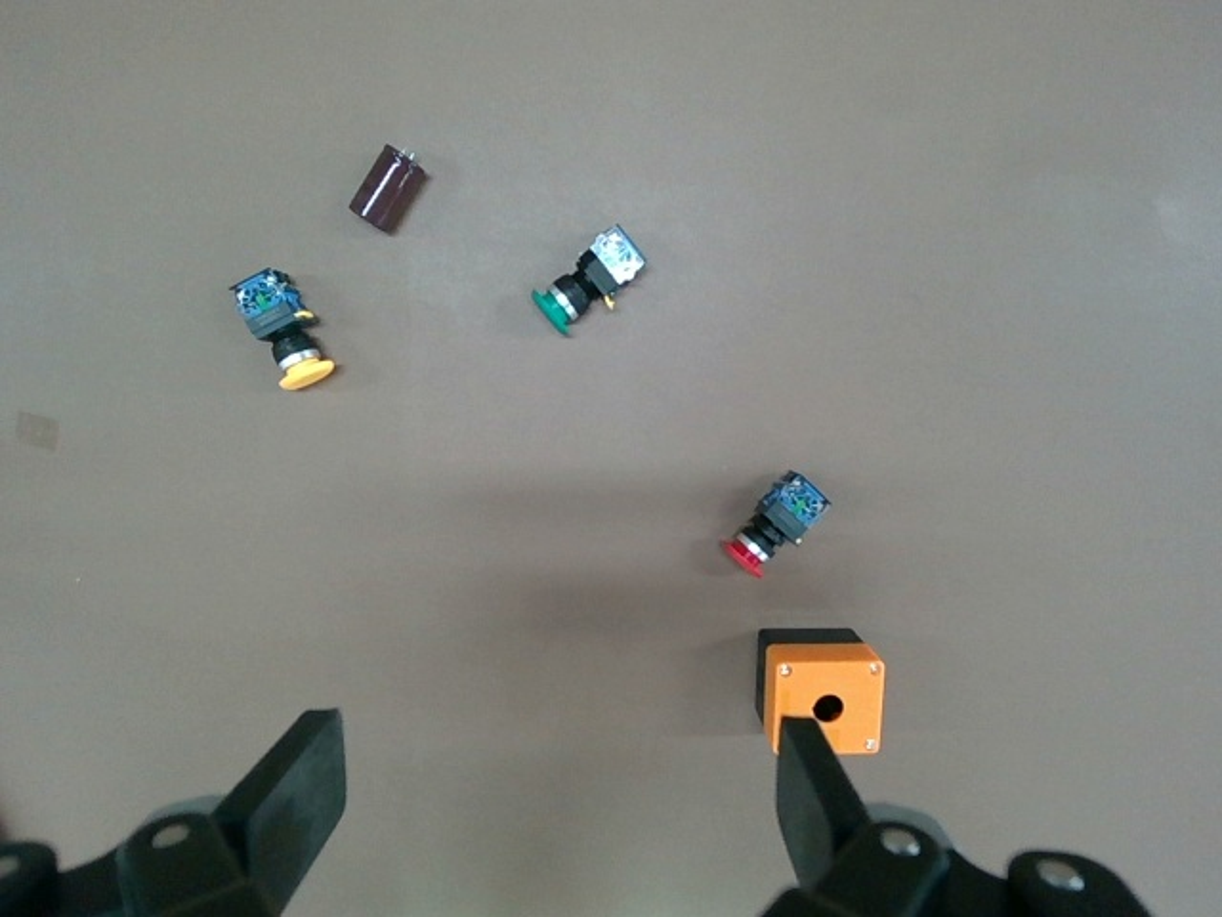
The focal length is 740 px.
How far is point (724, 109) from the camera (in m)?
0.515
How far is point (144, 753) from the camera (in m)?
0.584
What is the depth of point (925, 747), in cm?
59.6
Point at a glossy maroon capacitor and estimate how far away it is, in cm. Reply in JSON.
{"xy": [396, 176], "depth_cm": 49.6}
